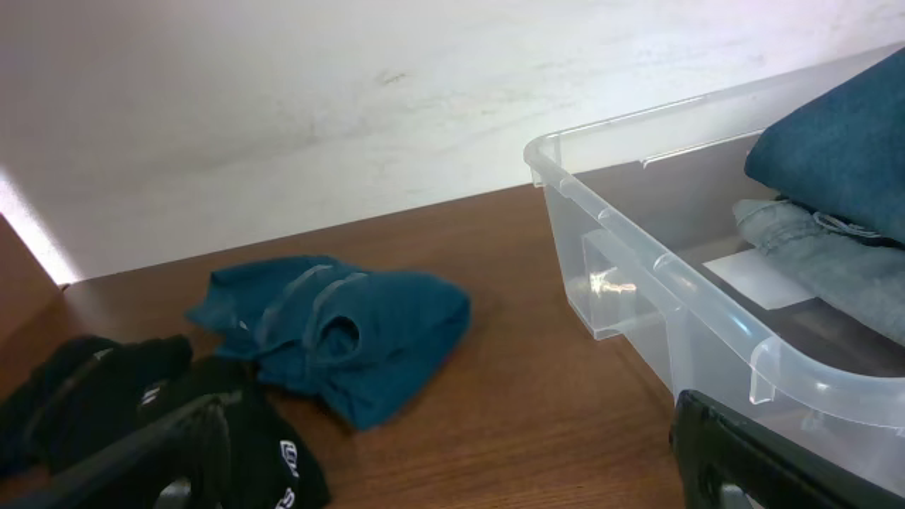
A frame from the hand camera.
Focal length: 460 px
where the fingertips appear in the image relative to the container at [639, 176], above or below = below
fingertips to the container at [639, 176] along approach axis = 0.289 meters
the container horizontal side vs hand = right
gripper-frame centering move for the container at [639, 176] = right: 0.149 meters and down: 0.032 meters
